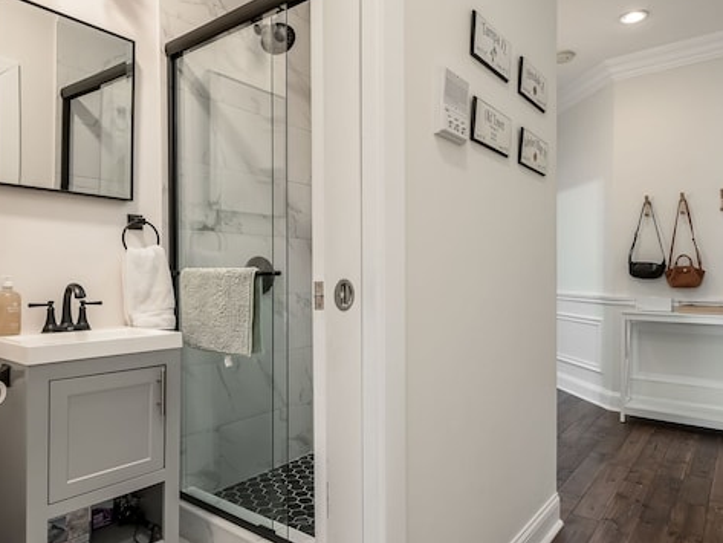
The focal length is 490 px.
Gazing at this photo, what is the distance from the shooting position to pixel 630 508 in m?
2.23

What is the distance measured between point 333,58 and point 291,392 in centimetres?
155

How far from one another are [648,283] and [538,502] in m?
2.46

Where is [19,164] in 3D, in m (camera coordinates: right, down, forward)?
(-1.24, -0.39, 1.81)

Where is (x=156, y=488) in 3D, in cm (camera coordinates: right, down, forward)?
(-75, 80, 179)

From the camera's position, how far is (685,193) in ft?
11.6

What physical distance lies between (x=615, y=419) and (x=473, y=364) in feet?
9.27

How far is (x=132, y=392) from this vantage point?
66.6 inches

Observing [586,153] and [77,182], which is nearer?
[77,182]

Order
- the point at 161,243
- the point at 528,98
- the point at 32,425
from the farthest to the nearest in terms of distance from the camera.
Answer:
the point at 161,243, the point at 528,98, the point at 32,425

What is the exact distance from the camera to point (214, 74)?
223 cm

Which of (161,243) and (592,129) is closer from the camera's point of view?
(161,243)

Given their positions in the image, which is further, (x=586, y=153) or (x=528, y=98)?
(x=586, y=153)

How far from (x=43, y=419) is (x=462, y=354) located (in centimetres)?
127

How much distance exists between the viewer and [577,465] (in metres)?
2.76

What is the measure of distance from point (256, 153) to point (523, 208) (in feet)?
3.99

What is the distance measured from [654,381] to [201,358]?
325cm

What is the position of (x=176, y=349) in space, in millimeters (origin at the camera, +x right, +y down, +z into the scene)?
(-675, 286, 1798)

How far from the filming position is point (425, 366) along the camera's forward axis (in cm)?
125

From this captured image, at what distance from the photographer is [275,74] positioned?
2.20 metres

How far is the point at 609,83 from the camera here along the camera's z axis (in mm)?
3909

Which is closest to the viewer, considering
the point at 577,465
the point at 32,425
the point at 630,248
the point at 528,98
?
the point at 32,425

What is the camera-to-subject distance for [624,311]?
359cm
